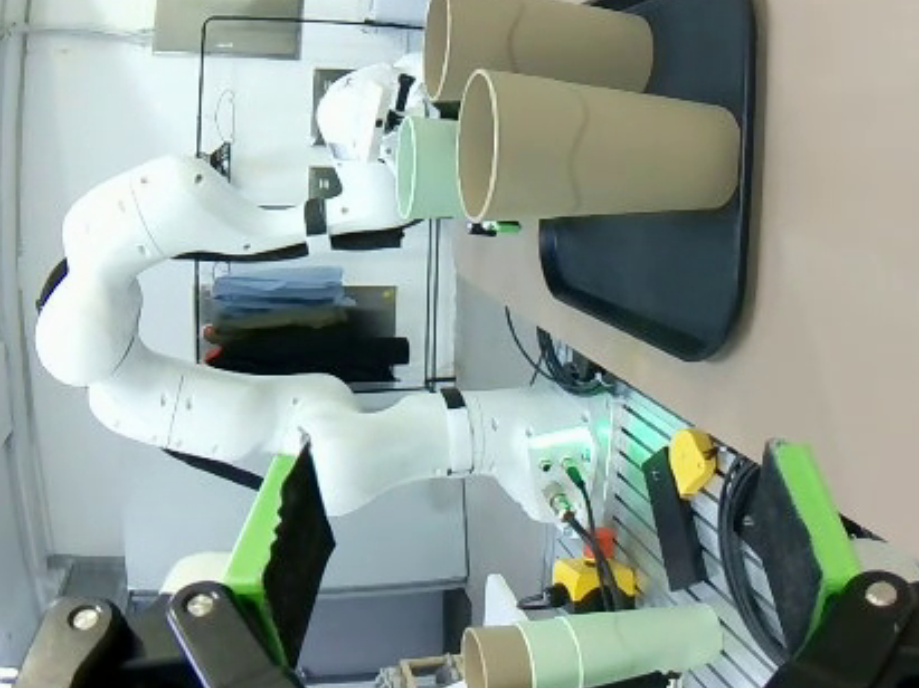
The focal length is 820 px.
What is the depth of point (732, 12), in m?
0.480
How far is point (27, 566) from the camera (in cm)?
371.9
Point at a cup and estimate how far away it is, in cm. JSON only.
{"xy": [477, 27], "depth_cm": 55.2}
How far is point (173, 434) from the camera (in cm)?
94.5
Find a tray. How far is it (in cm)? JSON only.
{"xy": [660, 275], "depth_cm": 57.6}
